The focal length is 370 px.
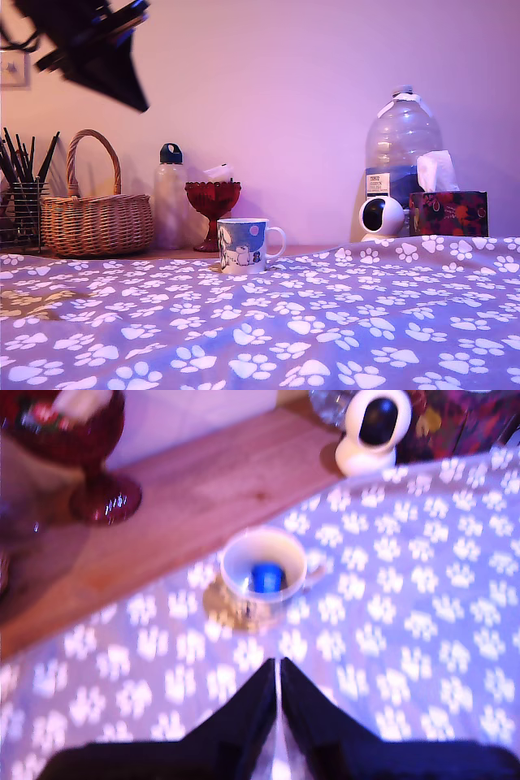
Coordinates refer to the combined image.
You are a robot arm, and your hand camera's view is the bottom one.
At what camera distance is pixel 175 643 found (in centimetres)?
36.6

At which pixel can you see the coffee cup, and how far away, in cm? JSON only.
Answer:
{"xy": [236, 565], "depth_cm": 35.9}

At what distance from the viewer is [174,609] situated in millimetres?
384

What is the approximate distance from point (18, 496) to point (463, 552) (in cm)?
54.6

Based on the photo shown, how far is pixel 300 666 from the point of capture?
35.8cm

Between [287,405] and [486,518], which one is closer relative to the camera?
[486,518]

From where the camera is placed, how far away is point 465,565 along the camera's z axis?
42.5cm

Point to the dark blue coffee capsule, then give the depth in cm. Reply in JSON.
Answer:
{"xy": [266, 577], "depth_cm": 36.0}

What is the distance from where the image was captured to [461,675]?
1.177 ft

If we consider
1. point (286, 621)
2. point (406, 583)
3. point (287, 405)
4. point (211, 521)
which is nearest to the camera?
point (286, 621)

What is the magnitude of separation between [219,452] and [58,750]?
40.0 centimetres

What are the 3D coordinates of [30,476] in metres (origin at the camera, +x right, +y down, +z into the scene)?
(-0.293, -0.141, 0.465)

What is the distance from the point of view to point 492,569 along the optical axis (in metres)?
0.423

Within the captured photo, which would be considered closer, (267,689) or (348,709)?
(267,689)

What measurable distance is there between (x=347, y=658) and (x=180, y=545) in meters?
0.226

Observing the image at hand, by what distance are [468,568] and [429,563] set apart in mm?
44

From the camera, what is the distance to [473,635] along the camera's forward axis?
1.250 ft

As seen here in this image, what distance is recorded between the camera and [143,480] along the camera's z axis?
48.1 cm

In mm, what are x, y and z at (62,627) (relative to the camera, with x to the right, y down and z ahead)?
(-201, 39, 371)
